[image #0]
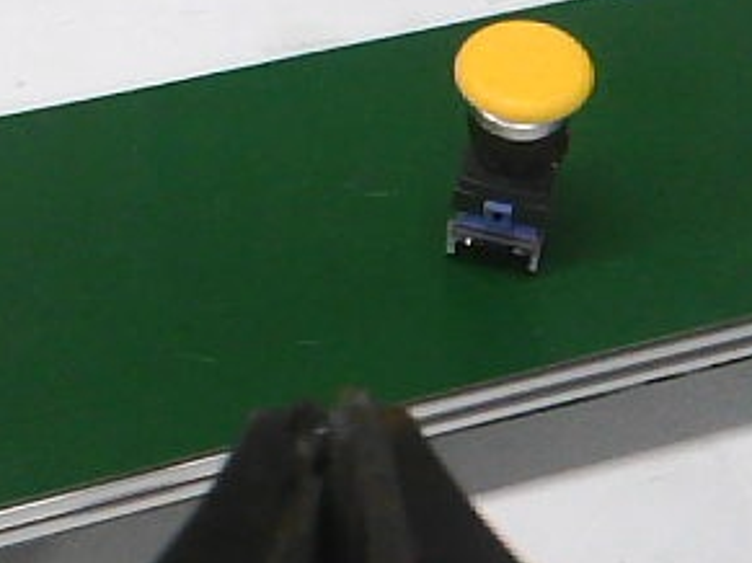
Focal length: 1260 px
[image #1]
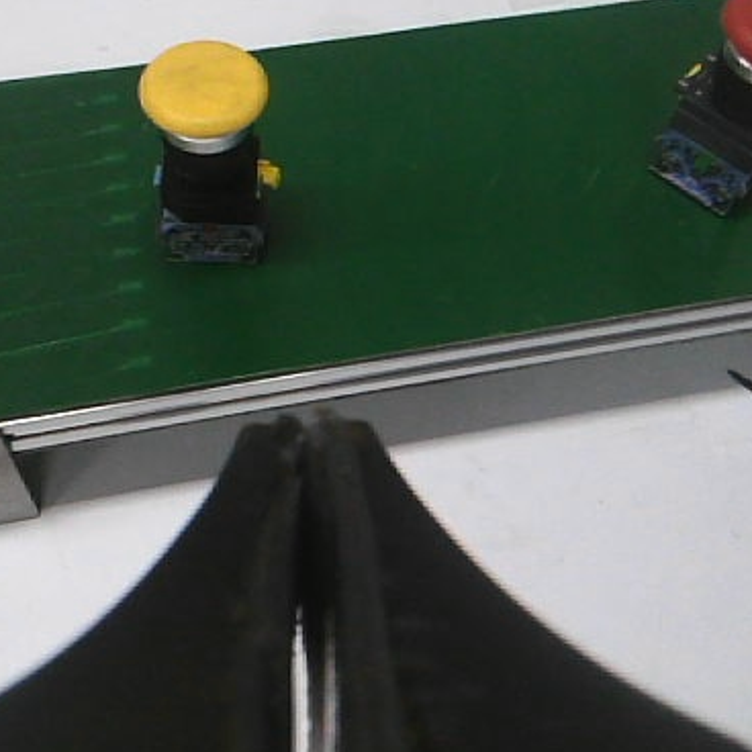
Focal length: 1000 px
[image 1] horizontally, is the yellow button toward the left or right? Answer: left
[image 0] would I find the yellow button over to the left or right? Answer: right
